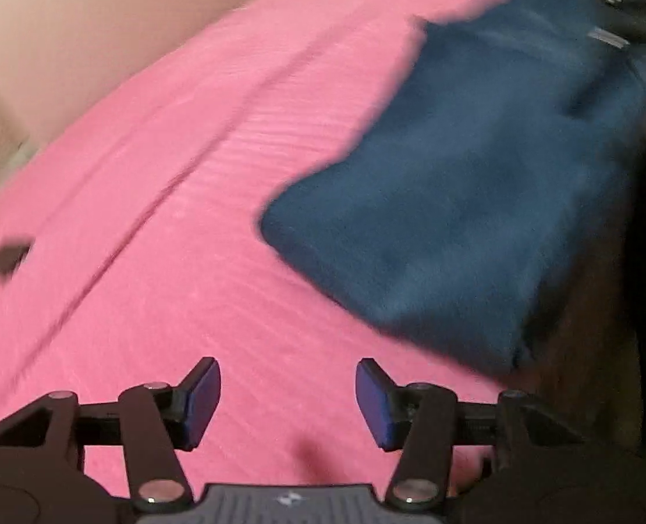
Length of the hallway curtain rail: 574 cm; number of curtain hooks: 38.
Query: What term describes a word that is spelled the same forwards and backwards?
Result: A word that is spelled the same forwards and backwards is called a palindrome.
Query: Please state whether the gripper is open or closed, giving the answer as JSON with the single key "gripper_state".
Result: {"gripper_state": "open"}
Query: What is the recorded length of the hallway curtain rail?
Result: The recorded length of the hallway curtain rail is 574 cm.
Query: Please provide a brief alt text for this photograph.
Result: Robot gripper above fabric on a pink ribbed cover
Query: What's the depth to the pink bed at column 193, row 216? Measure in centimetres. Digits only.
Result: 38.6
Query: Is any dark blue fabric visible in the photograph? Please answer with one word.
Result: Yes
